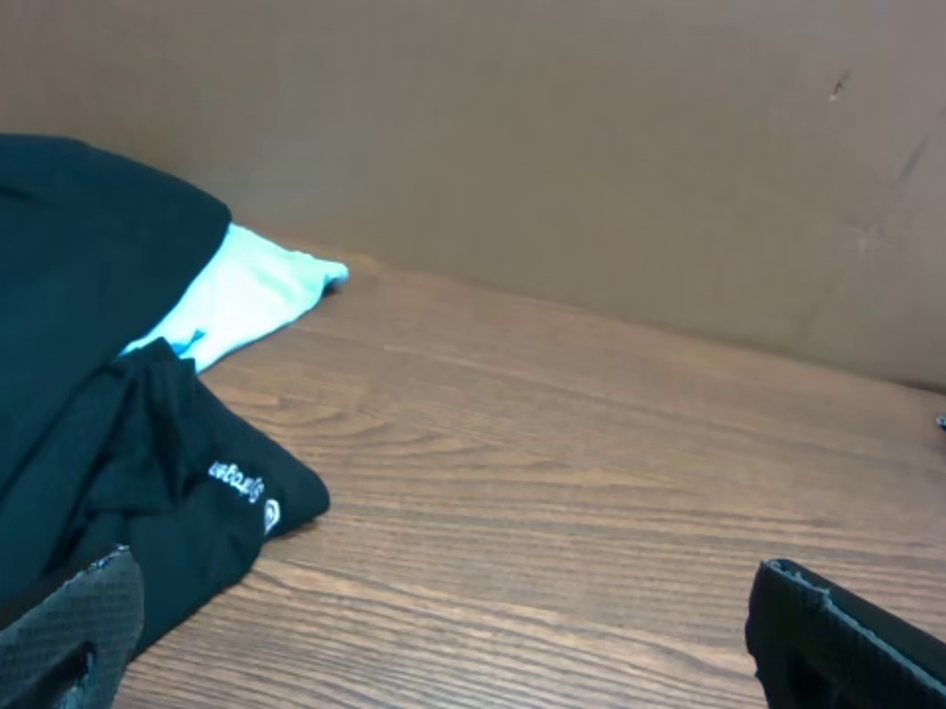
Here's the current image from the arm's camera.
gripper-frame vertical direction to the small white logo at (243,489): down
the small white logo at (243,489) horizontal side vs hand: left
